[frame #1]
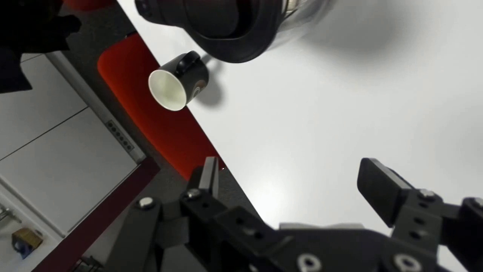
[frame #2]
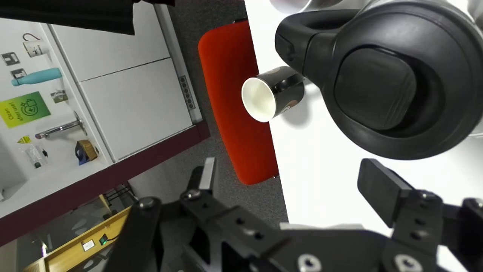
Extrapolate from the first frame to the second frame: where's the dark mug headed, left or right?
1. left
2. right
2

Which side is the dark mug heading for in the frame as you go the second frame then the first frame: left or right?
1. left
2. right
1

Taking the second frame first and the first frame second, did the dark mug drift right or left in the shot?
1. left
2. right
1

